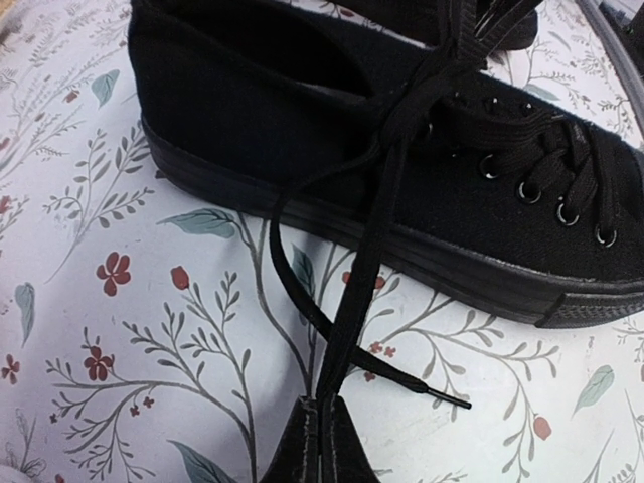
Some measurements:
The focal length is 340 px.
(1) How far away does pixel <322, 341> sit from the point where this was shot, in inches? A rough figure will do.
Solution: 4 inches from the camera.
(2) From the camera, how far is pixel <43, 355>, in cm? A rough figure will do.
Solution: The depth is 10 centimetres.
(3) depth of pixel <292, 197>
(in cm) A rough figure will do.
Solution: Around 10 centimetres.
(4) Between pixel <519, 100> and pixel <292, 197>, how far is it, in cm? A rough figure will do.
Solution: Looks like 9 centimetres.
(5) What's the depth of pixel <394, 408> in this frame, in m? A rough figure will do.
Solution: The camera is 0.10 metres from pixel <394, 408>.
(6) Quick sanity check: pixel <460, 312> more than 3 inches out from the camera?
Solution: yes
